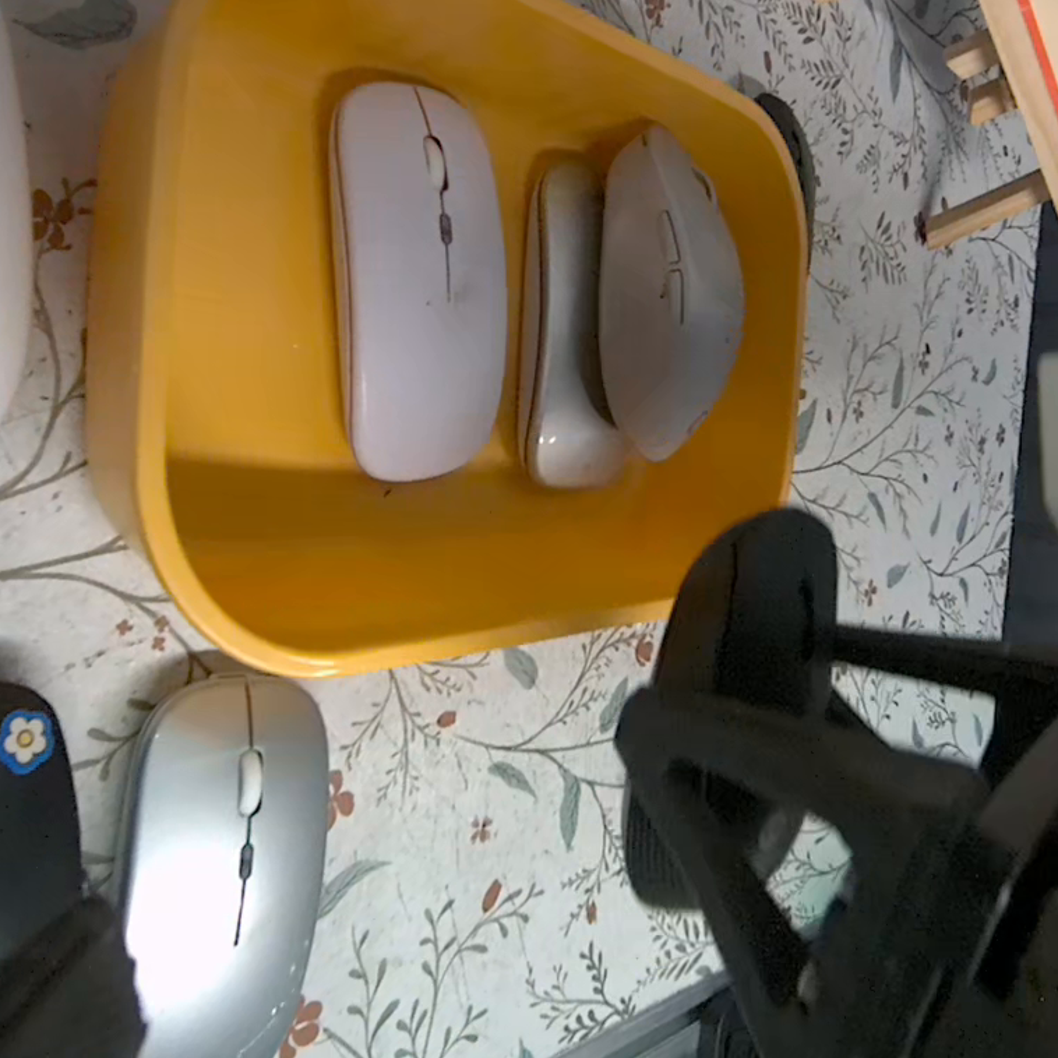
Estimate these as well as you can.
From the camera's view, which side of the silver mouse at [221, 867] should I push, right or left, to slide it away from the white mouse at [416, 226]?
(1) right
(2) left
1

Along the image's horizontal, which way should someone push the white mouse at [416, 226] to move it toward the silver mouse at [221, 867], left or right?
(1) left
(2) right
1

